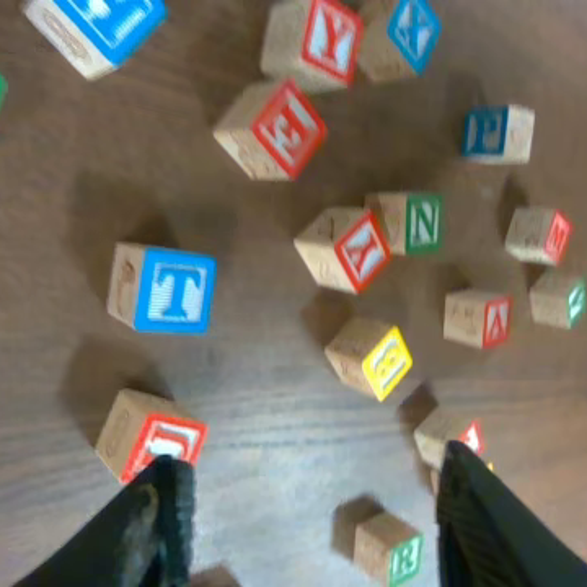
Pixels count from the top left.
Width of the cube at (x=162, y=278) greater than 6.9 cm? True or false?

false

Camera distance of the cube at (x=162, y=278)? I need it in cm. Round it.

It's roughly 20 cm from the lens.

